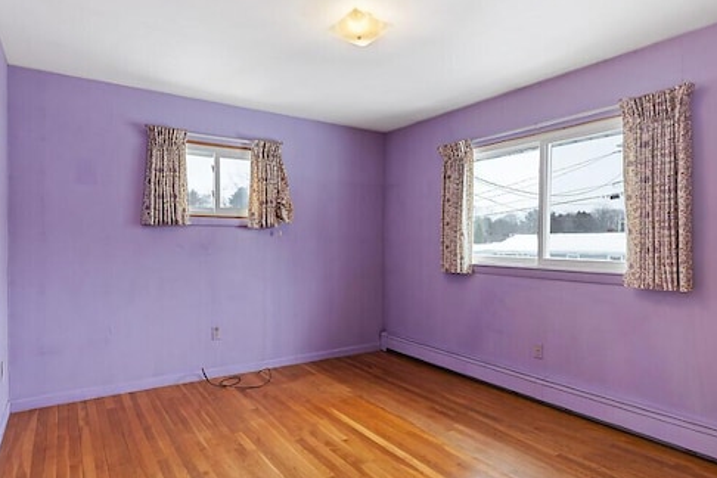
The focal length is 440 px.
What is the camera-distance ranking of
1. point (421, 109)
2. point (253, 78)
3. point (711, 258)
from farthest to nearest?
point (421, 109), point (253, 78), point (711, 258)

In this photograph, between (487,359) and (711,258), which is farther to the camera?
(487,359)

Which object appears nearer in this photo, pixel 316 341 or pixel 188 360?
pixel 188 360

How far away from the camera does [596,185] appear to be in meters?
3.21

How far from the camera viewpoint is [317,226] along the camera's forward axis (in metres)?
4.67

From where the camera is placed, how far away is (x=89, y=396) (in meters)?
3.42

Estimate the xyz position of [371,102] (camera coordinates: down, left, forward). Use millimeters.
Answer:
(-1245, -113, 4060)

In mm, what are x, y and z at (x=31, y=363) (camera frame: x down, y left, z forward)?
(932, 2439, 3218)

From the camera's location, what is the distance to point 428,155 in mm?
4573

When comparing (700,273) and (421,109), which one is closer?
(700,273)

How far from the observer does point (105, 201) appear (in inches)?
139

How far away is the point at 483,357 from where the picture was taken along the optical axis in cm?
392

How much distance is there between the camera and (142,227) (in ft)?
12.1

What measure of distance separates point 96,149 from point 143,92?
63 cm

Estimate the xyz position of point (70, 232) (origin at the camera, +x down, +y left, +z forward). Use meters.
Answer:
(-0.05, 2.24, 3.38)

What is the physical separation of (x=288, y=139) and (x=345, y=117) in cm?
64

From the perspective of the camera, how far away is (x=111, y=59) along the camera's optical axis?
122 inches

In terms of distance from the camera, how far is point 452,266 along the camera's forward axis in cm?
409

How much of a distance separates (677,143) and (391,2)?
189 centimetres

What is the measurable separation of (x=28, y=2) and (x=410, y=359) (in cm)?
417

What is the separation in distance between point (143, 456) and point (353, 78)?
2957mm

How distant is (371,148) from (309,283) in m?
1.72

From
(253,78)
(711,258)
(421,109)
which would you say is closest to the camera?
(711,258)
